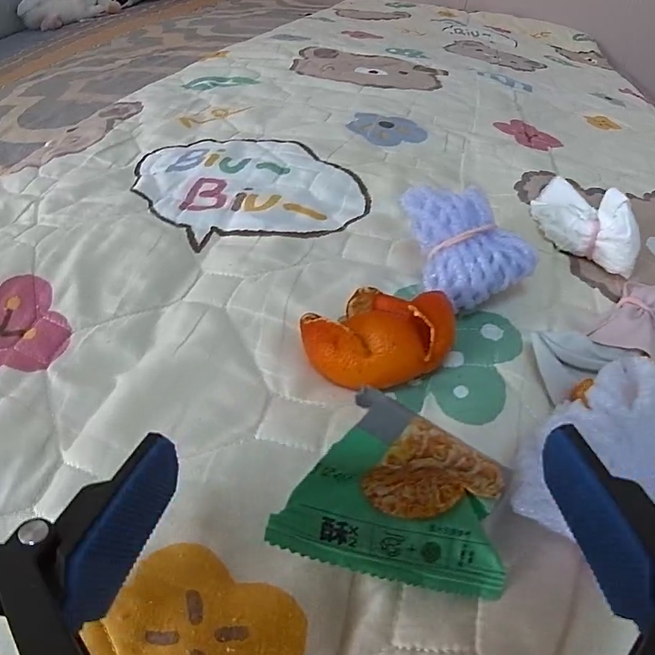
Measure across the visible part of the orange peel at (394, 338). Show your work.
Actual span ≈ 6.7 cm
Opposite edges: (302, 338), (454, 338)
Apparent span = 454 − 302 = 152 px
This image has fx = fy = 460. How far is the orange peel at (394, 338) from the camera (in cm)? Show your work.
Depth = focal length × actual span ÷ apparent span = 460 × 6.7 ÷ 152 = 20.3 cm
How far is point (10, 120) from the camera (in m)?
0.49
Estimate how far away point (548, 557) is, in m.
0.14
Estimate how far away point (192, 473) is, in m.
0.15
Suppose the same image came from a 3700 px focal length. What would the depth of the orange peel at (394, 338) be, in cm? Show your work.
Depth = focal length × actual span ÷ apparent span = 3700 × 6.7 ÷ 152 = 163.1 cm
